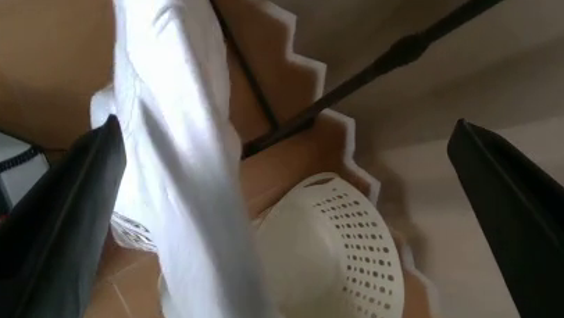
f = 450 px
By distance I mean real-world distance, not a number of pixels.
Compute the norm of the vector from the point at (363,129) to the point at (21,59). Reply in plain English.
Straight-line distance, the point at (363,129) to the point at (21,59): 97.7 centimeters.

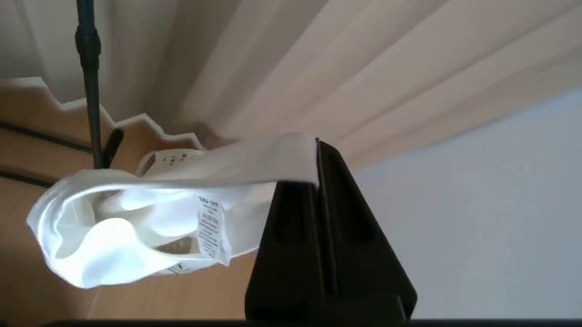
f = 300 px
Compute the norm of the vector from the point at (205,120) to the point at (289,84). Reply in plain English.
Straight-line distance, the point at (205,120) to the point at (289,84): 44.3 centimeters.

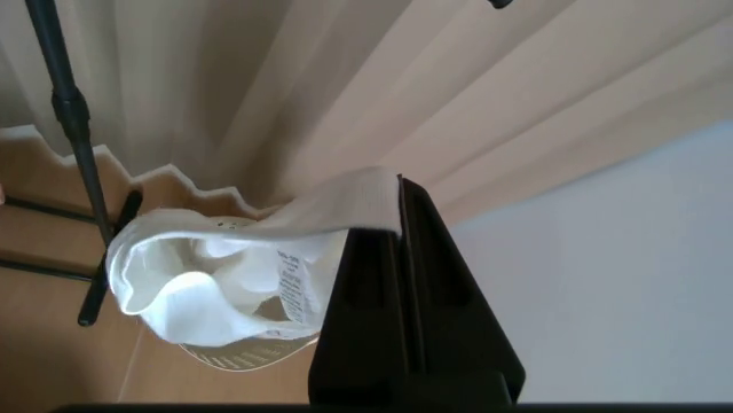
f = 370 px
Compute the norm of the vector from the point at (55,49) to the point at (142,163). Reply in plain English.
Straight-line distance, the point at (55,49) to the point at (142,163): 81.6 centimeters.

